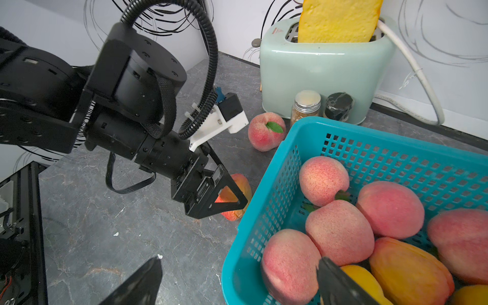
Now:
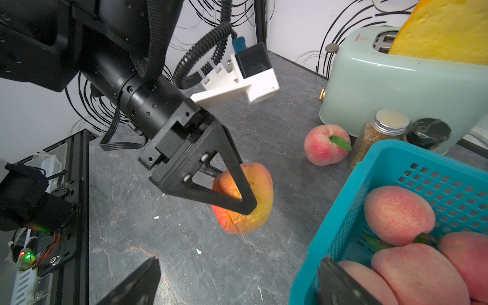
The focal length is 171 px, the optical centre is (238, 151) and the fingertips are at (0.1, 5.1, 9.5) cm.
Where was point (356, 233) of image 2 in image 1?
[297, 204]
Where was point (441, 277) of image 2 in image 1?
[347, 223]
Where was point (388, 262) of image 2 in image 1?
[312, 222]
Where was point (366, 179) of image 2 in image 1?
[290, 155]
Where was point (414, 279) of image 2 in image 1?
[329, 231]
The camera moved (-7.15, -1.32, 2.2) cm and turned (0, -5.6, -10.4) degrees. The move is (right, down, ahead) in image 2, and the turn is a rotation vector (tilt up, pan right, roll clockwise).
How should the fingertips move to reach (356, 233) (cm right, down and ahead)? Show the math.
In image 1: (297, 204)
Lens distortion: small
Corrected for the turn = (297, 204) rotated by (0, 5.6, 10.4) degrees = (305, 218)
Shift in x = 305 − 356 = -51 px
Pixels from centre = 305 − 238 = 67 px
Depth = (focal length × move right − pixels from centre × move ahead) / shift = (171 × (-7.15) − 67 × 2.2) / (-51) = (-1222.65 − 147.4) / (-51) = -1370.05 / (-51) = 26.9 cm
Right of the camera ≈ 18.7 cm
Down from the camera ≈ 12.0 cm
Offset = (right, down, depth) − fingertips = (18.7, 12.0, 26.9) − (0.1, 5.1, 9.5) = (18.6, 6.9, 17.4) cm
Would closing now pinch that exact spot? no
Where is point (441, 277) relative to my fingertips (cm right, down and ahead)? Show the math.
In image 1: (347, 223)
Lens distortion: small
Corrected for the turn = (347, 223) rotated by (0, 5.6, 10.4) degrees = (356, 249)
Shift in x = 356 − 441 = -85 px
Pixels from centre = 356 − 238 = 118 px
Depth = (focal length × move right − pixels from centre × move ahead) / shift = (171 × (-7.15) − 118 × 2.2) / (-85) = (-1222.65 − 259.6) / (-85) = -1482.25 / (-85) = 17.4 cm
Right of the camera ≈ 20.7 cm
Down from the camera ≈ 12.0 cm
Offset = (right, down, depth) − fingertips = (20.7, 12.0, 17.4) − (0.1, 5.1, 9.5) = (20.6, 6.9, 7.9) cm
Would closing now pinch that exact spot? no
